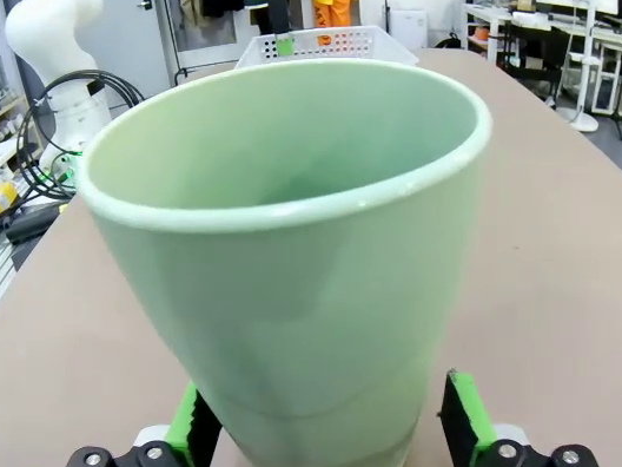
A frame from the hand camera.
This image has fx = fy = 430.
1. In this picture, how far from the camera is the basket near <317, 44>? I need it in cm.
approx. 66.9 cm
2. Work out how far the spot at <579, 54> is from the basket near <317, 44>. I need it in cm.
approx. 252.8 cm
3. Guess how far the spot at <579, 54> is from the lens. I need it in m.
approx. 2.272 m
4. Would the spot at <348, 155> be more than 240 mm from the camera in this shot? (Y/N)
N
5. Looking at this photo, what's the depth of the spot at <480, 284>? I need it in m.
approx. 0.260 m
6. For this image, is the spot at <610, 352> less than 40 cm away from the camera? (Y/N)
Y
